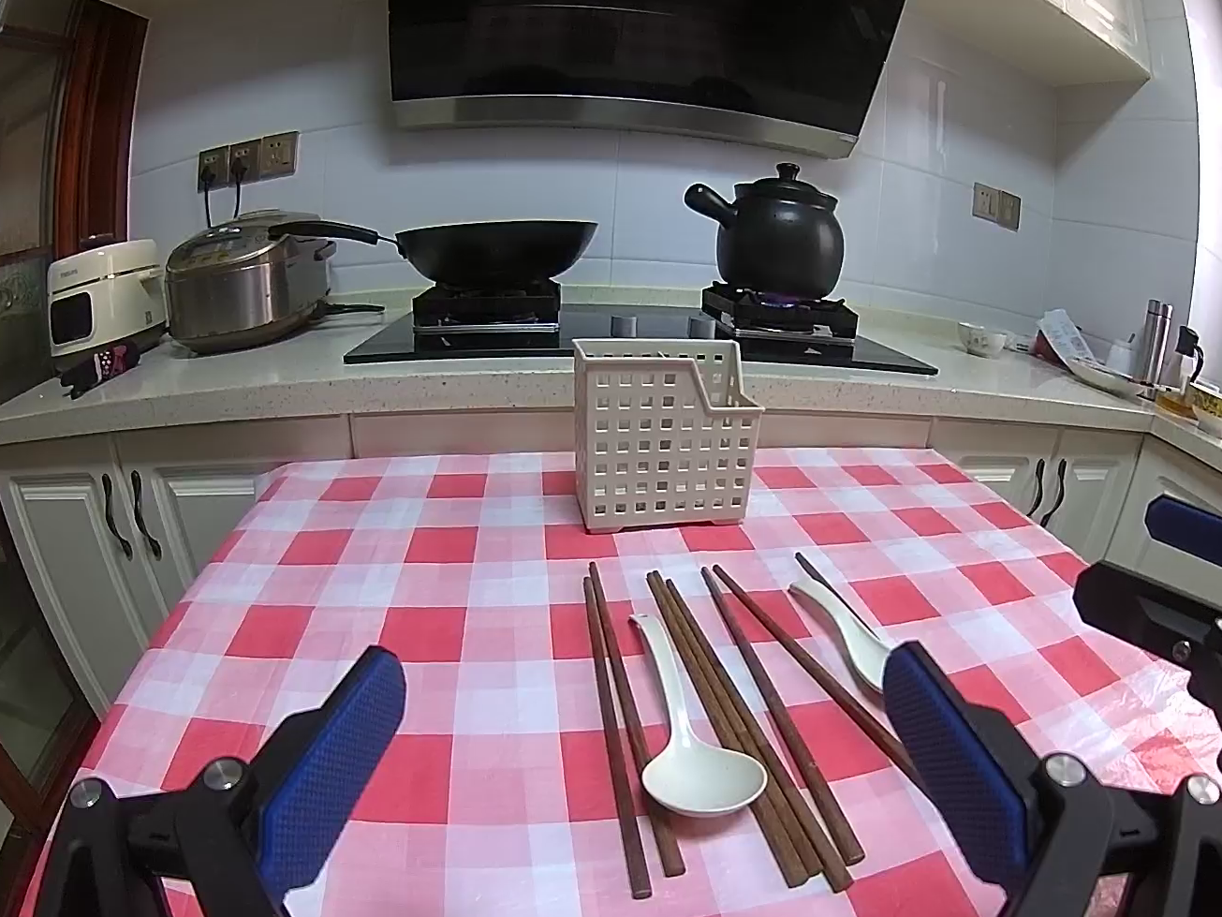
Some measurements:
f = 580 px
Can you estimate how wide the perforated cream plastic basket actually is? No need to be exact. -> About 15 centimetres
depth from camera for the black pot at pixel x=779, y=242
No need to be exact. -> About 80 centimetres
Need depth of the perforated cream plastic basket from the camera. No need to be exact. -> About 45 centimetres
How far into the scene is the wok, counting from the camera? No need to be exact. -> About 72 centimetres
